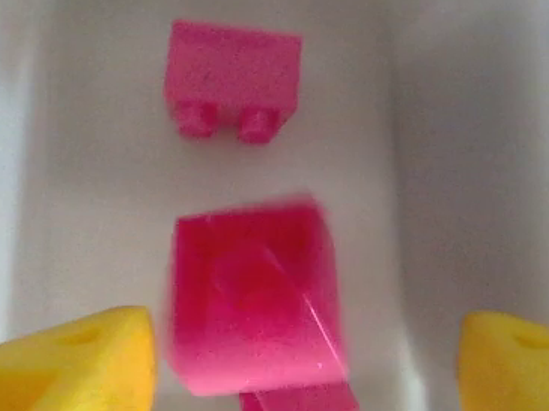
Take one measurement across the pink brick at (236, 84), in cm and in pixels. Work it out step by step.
Physical size ≈ 3.3 cm
Edge pixels: (165, 76), (297, 91)
Size in the image = √((297 - 165)² + (91 - 76)²) = 133 px
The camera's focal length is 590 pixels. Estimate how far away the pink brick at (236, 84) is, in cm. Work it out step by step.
Depth = focal length × physical size / size in the image = 590 × 3.3 / 133 = 14.6 cm
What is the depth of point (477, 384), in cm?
8.6
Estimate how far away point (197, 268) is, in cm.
12.4
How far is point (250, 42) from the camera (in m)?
0.144
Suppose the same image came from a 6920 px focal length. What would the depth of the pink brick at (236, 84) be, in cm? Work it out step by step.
Depth = focal length × physical size / size in the image = 6920 × 3.3 / 133 = 171.7 cm
